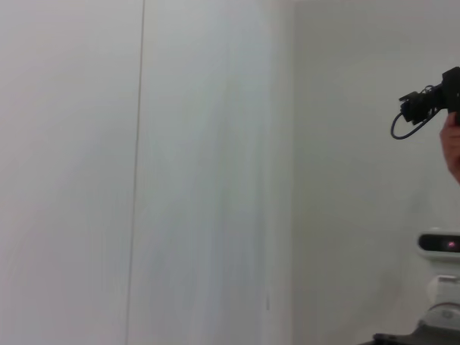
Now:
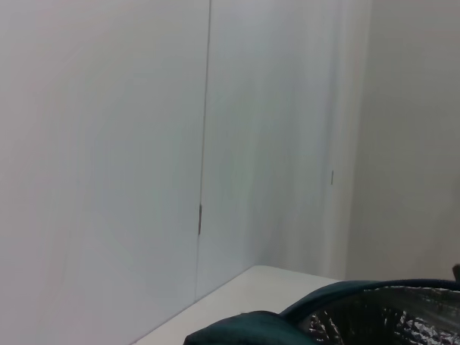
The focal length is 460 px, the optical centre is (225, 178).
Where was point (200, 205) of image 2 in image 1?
[125, 343]
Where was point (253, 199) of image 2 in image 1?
[183, 331]
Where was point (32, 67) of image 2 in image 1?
out of view
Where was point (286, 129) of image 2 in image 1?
[215, 257]
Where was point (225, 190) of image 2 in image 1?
[152, 325]
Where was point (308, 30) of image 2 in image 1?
[231, 166]
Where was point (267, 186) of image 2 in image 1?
[198, 316]
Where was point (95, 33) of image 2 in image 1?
[21, 190]
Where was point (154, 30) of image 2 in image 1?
[79, 181]
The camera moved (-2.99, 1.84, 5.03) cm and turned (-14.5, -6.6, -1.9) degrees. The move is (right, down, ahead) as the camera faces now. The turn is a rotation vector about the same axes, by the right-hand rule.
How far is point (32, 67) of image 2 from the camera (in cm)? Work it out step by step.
In image 1: out of view, so can't triangulate
Estimated depth ≈ 36.3 cm
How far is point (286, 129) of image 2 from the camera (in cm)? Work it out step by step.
In image 1: (215, 257)
Lens distortion: small
Corrected for the turn = (215, 257) rotated by (14.5, 6.6, 1.9) degrees = (268, 140)
Parallax in x = 268 − 286 = -18 px
Pixels from centre = 268 − 225 = 43 px
Depth = (focal length × move right − pixels from centre × move ahead) / parallax = (460 × (-2.99) − 43 × 5.03) / (-18) = (-1375.4 − 216.29) / (-18) = -1591.69 / (-18) = 88.4 cm
